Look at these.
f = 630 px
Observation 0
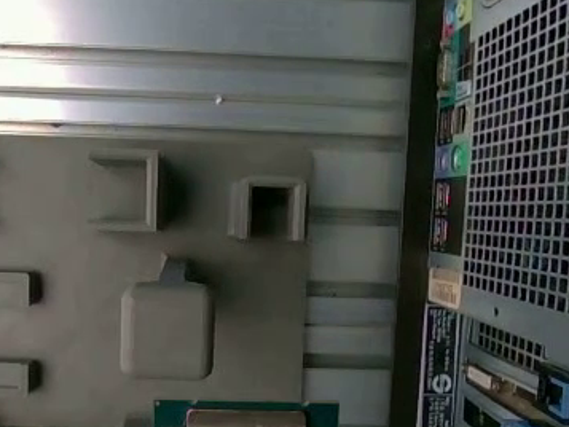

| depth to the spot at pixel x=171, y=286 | 7.6 inches |
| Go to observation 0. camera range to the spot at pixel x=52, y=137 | 12.6 inches |
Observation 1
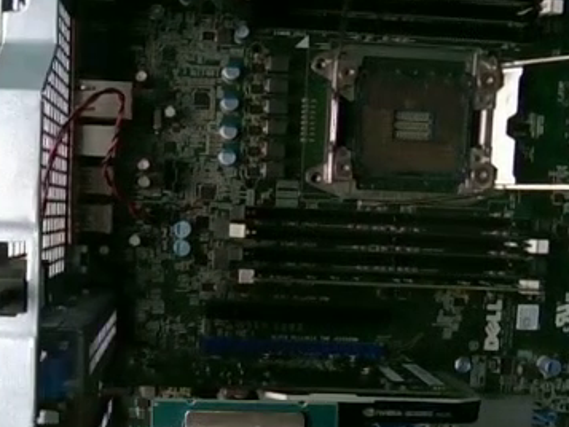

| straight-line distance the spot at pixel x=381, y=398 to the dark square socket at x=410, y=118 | 5.7 inches |
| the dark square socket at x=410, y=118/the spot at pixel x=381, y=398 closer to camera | the spot at pixel x=381, y=398 |
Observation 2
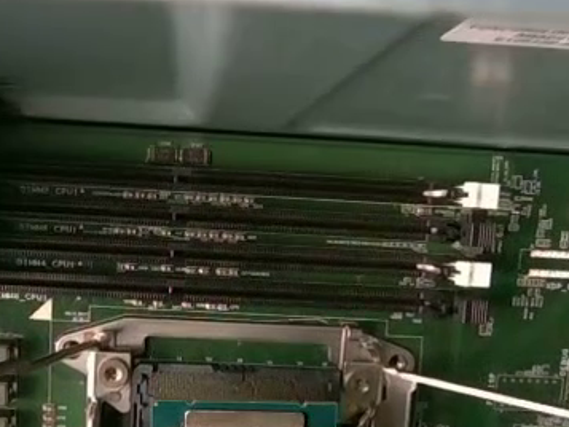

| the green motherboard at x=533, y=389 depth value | 7.6 inches |
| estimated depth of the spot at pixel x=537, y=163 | 7.5 inches |
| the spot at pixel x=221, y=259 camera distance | 7.0 inches |
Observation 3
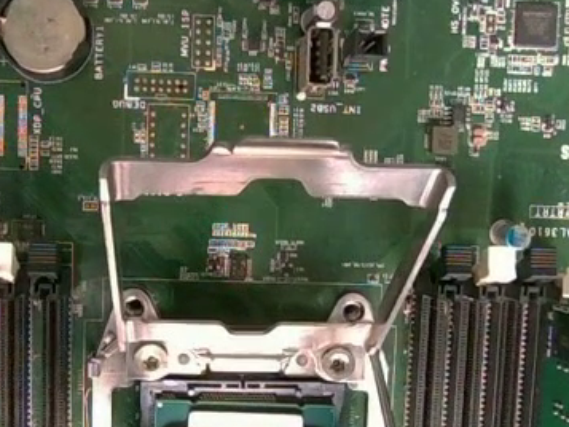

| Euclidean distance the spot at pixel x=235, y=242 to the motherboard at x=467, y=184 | 2.5 inches |
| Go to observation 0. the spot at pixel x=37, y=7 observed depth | 12.7 inches |
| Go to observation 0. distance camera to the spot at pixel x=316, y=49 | 13.5 inches |
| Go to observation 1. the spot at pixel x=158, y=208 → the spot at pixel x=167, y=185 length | 0.5 inches |
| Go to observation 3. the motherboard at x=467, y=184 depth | 6.8 inches |
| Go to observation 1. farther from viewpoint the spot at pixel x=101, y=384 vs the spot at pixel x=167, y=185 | the spot at pixel x=167, y=185 |
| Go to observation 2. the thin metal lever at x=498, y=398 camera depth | 7.4 inches |
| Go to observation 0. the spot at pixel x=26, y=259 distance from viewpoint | 12.5 inches |
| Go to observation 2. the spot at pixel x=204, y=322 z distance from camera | 7.0 inches |
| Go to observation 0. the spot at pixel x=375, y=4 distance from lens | 13.7 inches |
